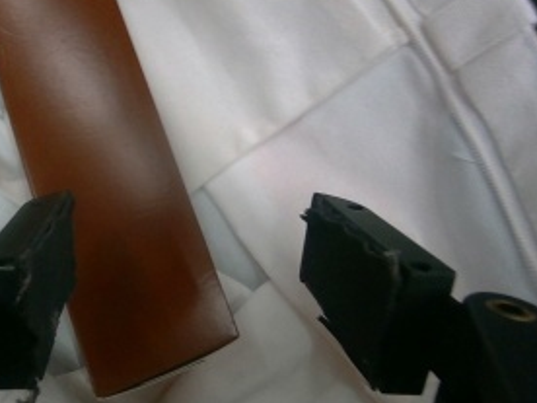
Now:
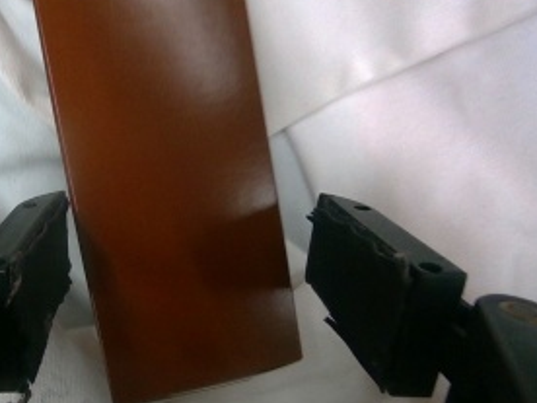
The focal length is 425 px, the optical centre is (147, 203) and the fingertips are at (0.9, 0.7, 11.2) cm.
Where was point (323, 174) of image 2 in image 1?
[240, 217]
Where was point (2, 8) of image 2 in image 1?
out of view
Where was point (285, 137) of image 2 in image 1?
[204, 192]
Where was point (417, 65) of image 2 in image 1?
[286, 127]
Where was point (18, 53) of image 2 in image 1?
out of view
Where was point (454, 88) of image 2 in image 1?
[315, 140]
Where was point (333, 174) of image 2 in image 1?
[248, 216]
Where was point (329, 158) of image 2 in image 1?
[242, 204]
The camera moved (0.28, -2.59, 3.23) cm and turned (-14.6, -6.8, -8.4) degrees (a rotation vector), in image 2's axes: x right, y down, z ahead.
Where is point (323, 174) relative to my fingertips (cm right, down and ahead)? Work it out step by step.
In image 1: (240, 217)
Lens distortion: small
Without the rotation = (240, 217) rotated by (14.6, 6.8, 8.4) degrees = (302, 124)
Parallax in y = 124 - 174 = -50 px
Pixels from centre = 124 - 203 = -79 px
Depth = (focal length * move down - pixels from centre * move ahead) / parallax = (425 * (-2.59) - (-79) * 3.23) / (-50) = (-1100.75 - (-255.17)) / (-50) = -845.58 / (-50) = 16.9 cm
Right of the camera = (x - centre x) * depth / focal length = (323 - 147) * 16.9 / 425 = 7.0 cm
Down from the camera = (y - centre y) * depth / focal length = (174 - 203) * 16.9 / 425 = -1.2 cm
Offset = (right, down, depth) - fingertips = (7.0, -1.2, 16.9) - (0.9, 0.7, 11.2) = (6.1, -1.9, 5.7) cm
Between the fingers? no
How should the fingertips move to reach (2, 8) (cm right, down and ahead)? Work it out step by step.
In image 1: out of view, so can't triangulate
Depth by eye ≈ 14.6 cm
Right of the camera = (x - centre x) * depth / focal length = (2 - 147) * 14.6 / 425 = -5.0 cm
Down from the camera = (y - centre y) * depth / focal length = (8 - 203) * 14.6 / 425 = -6.7 cm
Offset = (right, down, depth) - fingertips = (-5.0, -6.7, 14.6) - (0.9, 0.7, 11.2) = (-5.9, -7.4, 3.4) cm
Between the fingers? no
